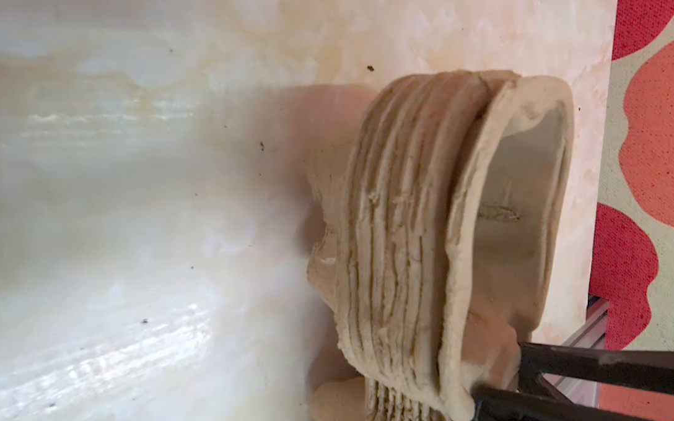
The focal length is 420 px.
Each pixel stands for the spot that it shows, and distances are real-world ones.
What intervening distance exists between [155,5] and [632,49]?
1.591 feet

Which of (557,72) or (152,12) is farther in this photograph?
(557,72)

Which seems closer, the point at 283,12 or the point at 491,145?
the point at 491,145

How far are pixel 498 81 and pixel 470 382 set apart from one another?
0.314ft

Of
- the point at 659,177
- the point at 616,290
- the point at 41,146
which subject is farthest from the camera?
the point at 616,290

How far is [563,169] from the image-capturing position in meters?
0.156

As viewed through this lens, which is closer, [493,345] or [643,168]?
[493,345]

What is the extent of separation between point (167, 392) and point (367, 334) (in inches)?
3.38

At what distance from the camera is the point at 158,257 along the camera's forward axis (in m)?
0.153

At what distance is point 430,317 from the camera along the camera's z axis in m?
0.114

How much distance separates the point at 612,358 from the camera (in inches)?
5.71

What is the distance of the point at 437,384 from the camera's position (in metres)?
0.119

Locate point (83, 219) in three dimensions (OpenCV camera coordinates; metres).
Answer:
(-0.080, 0.003, 0.137)

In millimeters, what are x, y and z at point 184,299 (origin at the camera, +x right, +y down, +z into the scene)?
(-58, 32, 161)

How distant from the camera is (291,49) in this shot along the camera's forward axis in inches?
6.87

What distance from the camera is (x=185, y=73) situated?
5.91 inches

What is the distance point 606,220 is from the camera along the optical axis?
0.484 metres

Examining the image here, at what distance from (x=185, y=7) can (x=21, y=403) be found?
0.430 feet

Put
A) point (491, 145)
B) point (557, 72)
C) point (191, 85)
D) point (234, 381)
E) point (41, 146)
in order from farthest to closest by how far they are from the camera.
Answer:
point (557, 72) → point (234, 381) → point (191, 85) → point (41, 146) → point (491, 145)

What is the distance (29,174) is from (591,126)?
1.401ft

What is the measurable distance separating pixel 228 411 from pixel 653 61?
1.645ft

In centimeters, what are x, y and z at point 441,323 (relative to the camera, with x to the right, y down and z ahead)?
(2.9, 3.0, 11.4)

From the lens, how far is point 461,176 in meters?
0.103
